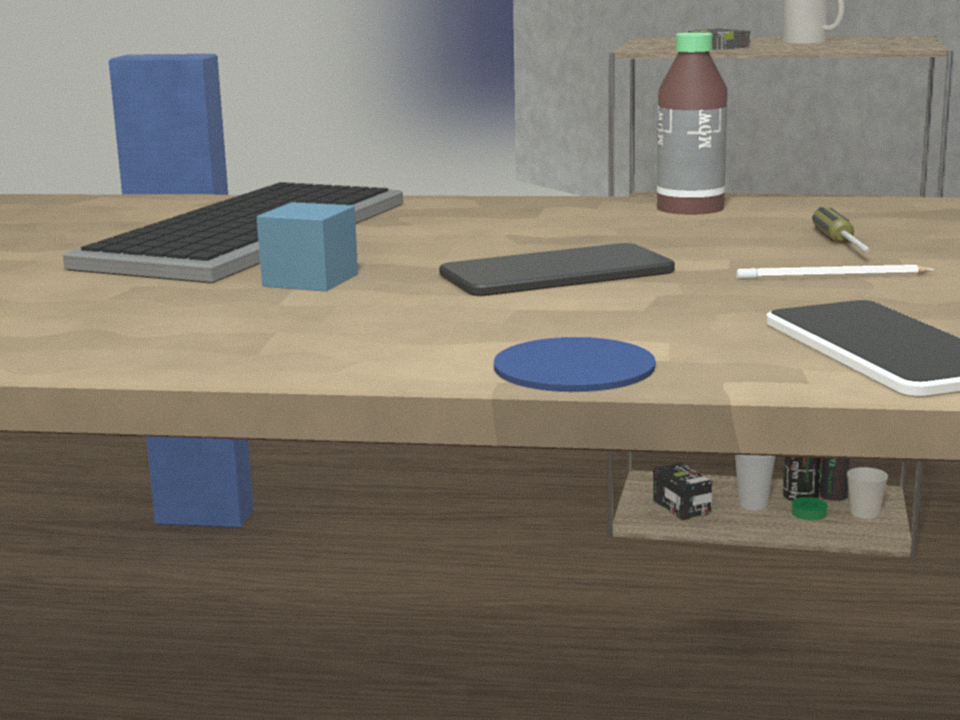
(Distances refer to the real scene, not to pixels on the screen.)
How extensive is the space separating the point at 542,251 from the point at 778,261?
17.5 centimetres

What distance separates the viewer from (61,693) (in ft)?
7.080

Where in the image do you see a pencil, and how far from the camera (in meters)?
(831,272), 0.950 meters

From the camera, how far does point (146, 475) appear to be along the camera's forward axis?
3.020 metres

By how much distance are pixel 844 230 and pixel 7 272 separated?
0.623 metres

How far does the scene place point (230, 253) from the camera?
3.308 feet

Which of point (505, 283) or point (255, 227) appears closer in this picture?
point (505, 283)

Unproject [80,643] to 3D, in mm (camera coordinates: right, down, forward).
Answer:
(-662, 470, 2309)

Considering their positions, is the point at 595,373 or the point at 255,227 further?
the point at 255,227

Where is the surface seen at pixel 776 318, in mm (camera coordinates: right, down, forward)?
(177, -25, 833)

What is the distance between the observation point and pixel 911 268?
951 mm

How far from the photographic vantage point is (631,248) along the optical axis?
1018 mm

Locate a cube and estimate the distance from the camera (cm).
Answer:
(307, 246), 94.6 cm

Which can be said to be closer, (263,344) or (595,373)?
(595,373)

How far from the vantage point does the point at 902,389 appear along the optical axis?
2.345 feet

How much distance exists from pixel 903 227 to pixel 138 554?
6.170 ft

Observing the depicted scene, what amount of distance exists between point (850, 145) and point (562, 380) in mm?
4160

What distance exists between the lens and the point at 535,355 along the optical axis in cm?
78.5

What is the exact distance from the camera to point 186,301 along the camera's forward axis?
935 mm
